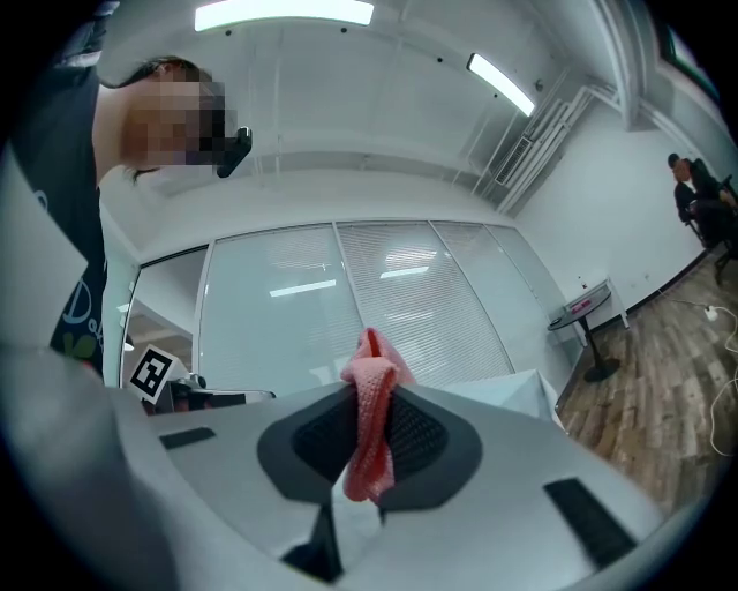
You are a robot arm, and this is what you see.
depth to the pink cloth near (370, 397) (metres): 0.09
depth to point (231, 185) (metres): 1.55
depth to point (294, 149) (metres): 1.60
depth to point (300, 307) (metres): 1.09
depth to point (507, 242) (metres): 2.22
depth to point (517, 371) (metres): 1.19
